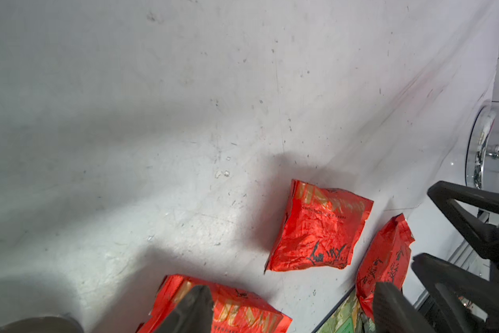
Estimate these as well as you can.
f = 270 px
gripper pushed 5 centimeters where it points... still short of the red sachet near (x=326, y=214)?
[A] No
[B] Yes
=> [B]
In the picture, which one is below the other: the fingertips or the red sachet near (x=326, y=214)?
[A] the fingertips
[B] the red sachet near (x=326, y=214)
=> [A]
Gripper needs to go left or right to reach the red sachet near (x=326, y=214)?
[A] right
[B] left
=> [A]
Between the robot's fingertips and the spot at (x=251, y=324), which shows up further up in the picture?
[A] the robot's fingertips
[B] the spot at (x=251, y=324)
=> [A]
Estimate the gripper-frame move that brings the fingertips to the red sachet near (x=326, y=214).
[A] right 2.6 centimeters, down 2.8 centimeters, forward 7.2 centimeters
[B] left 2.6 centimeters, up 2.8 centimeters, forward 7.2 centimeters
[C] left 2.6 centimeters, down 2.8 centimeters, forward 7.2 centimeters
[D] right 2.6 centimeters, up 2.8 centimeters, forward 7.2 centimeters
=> [A]
